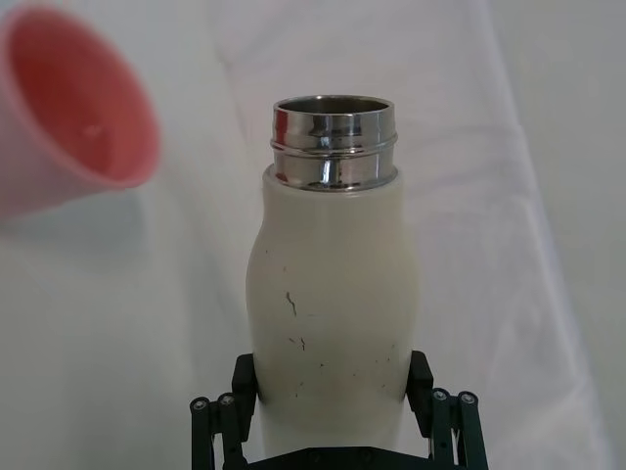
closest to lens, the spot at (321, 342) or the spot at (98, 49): the spot at (321, 342)
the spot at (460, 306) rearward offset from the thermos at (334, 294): 0.30 metres
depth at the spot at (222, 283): 0.34 metres
